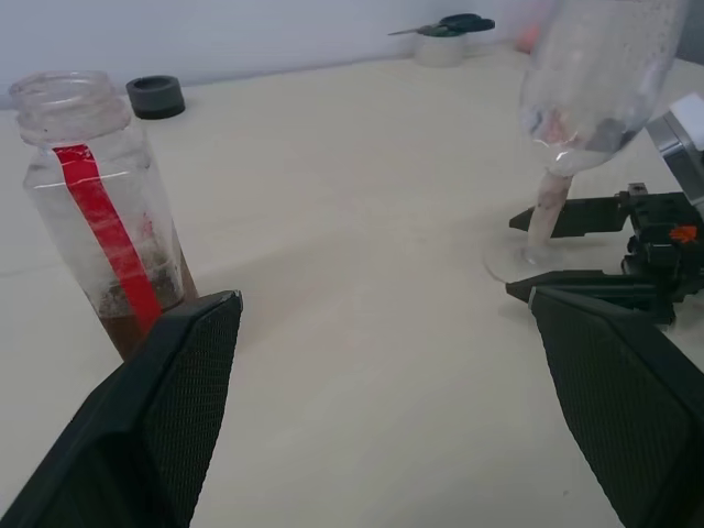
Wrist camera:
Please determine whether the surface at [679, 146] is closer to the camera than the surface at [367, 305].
Yes
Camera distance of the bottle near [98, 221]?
172 mm
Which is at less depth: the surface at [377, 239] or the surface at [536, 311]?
The surface at [536, 311]
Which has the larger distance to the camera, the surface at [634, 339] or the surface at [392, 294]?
The surface at [392, 294]
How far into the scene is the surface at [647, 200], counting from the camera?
256 mm
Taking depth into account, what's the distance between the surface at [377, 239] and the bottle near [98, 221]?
203 mm
